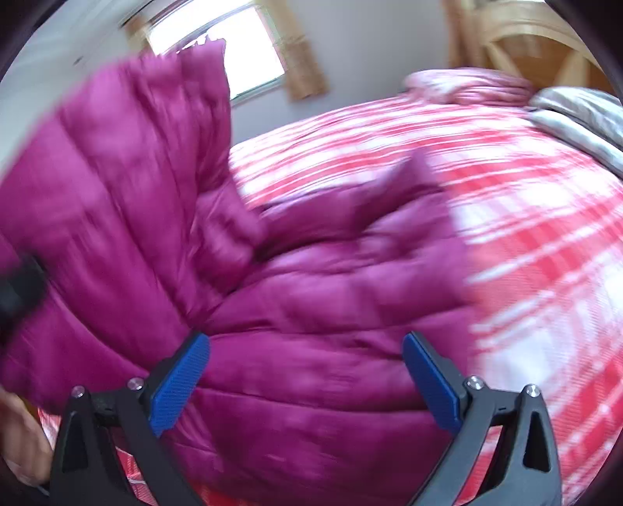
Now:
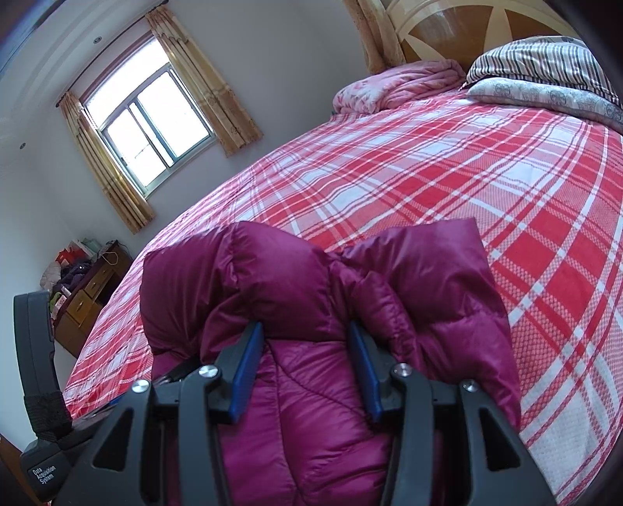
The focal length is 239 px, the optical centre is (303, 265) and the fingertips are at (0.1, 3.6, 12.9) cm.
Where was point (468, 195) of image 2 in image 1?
[501, 193]
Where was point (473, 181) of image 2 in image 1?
[508, 185]
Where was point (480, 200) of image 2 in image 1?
[509, 198]
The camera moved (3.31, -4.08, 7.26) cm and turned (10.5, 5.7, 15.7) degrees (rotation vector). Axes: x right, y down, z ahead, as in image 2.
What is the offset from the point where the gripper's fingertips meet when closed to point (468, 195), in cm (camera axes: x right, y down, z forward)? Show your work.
Match in image 1: (501, 193)
Lens distortion: too large to triangulate
Depth by eye ≈ 19.7 cm
Right of the camera ≈ 17.1 cm
Down from the camera ≈ -7.2 cm
Offset = (right, down, depth) - fingertips = (17.1, -7.2, 19.7) - (0.1, 3.6, 12.9) = (17.0, -10.8, 6.8) cm
Between the fingers? no
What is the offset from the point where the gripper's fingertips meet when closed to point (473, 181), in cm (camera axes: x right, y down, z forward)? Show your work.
Match in image 1: (508, 185)
Lens distortion: too large to triangulate
Depth by eye ≈ 20.6 cm
Right of the camera ≈ 19.1 cm
Down from the camera ≈ -9.4 cm
Offset = (right, down, depth) - fingertips = (19.1, -9.4, 20.6) - (0.1, 3.6, 12.9) = (19.0, -13.0, 7.7) cm
Between the fingers? no
